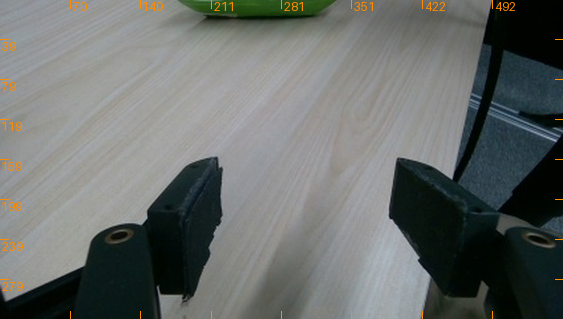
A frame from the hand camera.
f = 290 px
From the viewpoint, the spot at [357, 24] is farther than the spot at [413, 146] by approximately eighty-one millimetres.
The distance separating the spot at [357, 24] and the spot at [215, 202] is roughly two hundred fifty-two millimetres.
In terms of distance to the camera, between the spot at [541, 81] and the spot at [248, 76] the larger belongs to the spot at [541, 81].
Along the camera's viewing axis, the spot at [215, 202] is ninety-one millimetres out.
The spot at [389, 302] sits one hundred thirty-seven millimetres from the camera.
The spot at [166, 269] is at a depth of seventy millimetres.
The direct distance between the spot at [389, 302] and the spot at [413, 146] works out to one hundred three millimetres.
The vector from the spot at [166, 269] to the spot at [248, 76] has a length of one hundred seventy-five millimetres.
